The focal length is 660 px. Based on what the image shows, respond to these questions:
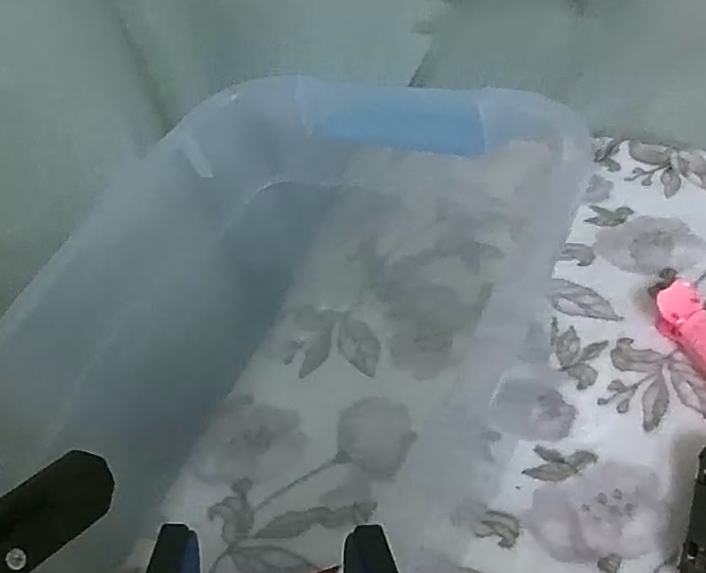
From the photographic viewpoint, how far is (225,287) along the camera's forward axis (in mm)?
372

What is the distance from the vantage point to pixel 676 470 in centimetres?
29.6

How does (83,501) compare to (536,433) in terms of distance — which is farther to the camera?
(536,433)

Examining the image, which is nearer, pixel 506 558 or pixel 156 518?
pixel 506 558

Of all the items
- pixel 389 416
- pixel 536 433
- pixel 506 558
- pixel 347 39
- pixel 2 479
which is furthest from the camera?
pixel 347 39

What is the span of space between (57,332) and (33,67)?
0.492 ft

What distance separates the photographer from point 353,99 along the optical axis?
306mm

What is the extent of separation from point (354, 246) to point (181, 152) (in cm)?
17.4

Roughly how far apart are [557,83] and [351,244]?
0.197m

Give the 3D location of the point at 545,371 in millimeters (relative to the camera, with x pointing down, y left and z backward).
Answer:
(46, -110, -359)

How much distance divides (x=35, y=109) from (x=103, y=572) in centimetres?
26.5

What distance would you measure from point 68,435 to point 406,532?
19.6cm

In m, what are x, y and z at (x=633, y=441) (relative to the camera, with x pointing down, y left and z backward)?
(0.076, -0.149, -0.314)

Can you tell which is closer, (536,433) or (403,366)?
(536,433)

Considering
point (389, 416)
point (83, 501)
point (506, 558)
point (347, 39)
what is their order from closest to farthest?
point (83, 501) → point (506, 558) → point (389, 416) → point (347, 39)

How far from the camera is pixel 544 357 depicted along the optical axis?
0.365 meters

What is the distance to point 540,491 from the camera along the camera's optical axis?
310 mm

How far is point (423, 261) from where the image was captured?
442 mm

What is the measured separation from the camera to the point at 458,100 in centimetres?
27.8

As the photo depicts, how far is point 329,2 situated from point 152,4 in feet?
0.397

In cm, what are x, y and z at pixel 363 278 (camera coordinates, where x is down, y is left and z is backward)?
(-0.5, -0.7, -44.5)

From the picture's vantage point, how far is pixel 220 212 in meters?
0.351

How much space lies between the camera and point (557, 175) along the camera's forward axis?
22.9 centimetres
